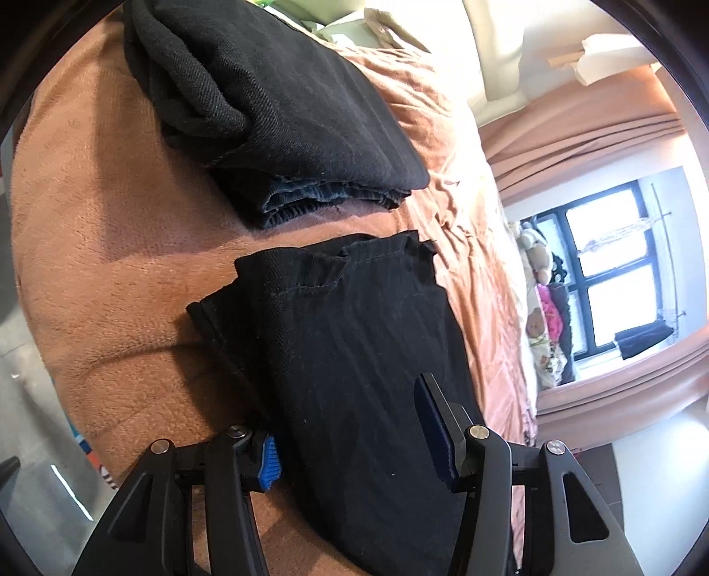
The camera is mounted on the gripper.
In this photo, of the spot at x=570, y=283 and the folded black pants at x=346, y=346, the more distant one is the spot at x=570, y=283.
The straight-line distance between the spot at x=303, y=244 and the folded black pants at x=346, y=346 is 62 mm.
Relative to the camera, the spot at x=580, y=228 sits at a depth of 1725 mm.
